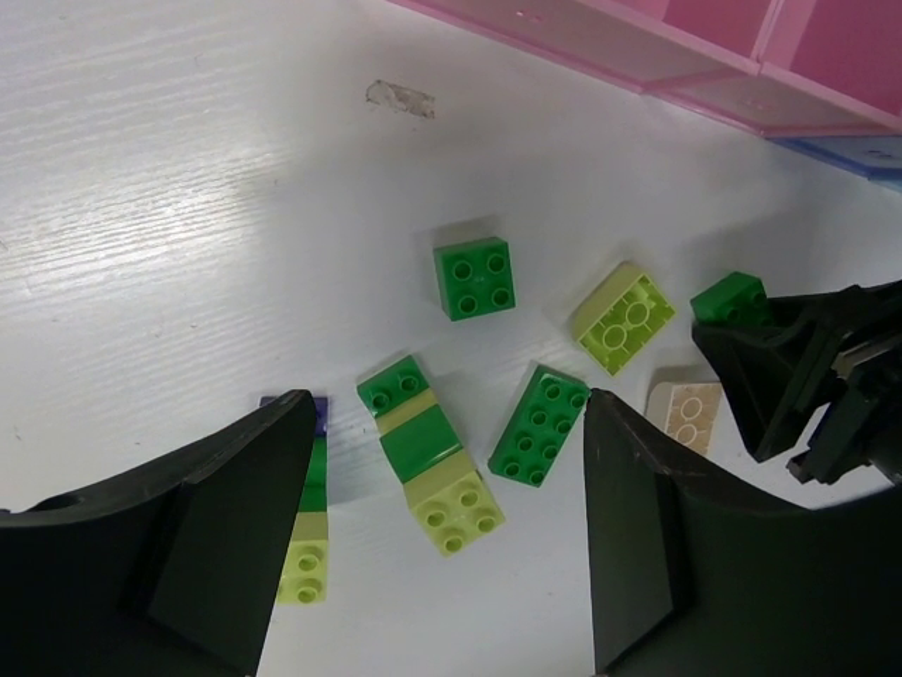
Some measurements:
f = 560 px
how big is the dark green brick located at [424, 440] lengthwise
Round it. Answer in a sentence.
It measures roughly 0.03 m.
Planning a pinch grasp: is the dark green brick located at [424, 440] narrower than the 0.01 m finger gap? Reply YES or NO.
NO.
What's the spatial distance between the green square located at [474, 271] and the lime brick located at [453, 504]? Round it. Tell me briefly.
Looks like 0.10 m.
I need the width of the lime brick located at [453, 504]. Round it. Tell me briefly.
Something like 0.03 m.
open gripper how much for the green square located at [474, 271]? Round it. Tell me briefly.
About 0.03 m, judging by the image.
